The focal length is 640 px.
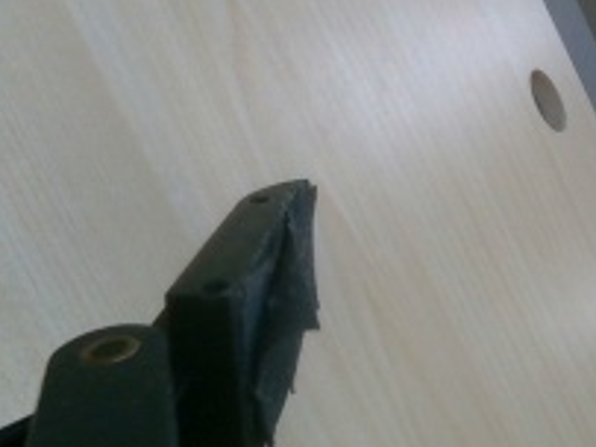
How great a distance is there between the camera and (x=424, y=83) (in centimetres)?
34.3

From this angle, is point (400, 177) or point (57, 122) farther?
point (400, 177)

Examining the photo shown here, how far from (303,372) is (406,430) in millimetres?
58

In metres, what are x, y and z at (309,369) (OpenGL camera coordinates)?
(0.006, -0.053, -0.239)

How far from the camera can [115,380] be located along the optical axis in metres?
0.07

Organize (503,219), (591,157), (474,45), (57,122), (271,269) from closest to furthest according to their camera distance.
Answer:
(271,269) < (57,122) < (503,219) < (474,45) < (591,157)

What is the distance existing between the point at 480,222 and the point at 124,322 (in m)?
0.21

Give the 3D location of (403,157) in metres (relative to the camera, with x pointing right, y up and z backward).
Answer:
(0.053, 0.033, -0.312)

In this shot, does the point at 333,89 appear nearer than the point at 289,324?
No

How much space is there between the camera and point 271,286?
0.273 feet

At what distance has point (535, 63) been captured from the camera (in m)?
0.46

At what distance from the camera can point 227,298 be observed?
0.07 metres

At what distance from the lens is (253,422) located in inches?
3.01

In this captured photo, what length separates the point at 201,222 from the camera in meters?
0.23

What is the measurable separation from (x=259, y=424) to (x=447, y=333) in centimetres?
23.4

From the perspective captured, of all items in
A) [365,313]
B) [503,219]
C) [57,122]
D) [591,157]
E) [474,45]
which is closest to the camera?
[57,122]

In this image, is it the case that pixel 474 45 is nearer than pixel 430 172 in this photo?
No

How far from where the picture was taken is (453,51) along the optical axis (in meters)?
0.38

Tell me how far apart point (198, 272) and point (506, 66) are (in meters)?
0.39

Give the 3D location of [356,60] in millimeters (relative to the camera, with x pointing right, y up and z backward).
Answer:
(29, 80, -308)

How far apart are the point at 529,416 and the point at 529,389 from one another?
0.045 ft

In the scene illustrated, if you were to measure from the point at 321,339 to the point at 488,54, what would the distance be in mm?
252

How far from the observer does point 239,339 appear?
72 millimetres
